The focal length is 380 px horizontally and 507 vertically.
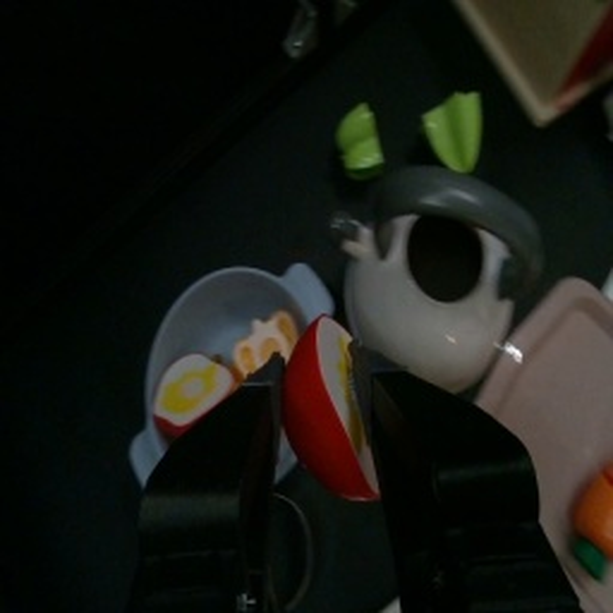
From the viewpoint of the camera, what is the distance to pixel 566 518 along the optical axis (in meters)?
0.28

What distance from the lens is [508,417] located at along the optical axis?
0.968 feet

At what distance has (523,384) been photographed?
30.0 cm

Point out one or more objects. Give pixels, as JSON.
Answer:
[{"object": "grey kettle", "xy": [444, 278]}, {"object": "pale bowl", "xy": [211, 324]}]

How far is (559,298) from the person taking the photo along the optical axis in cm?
30.5
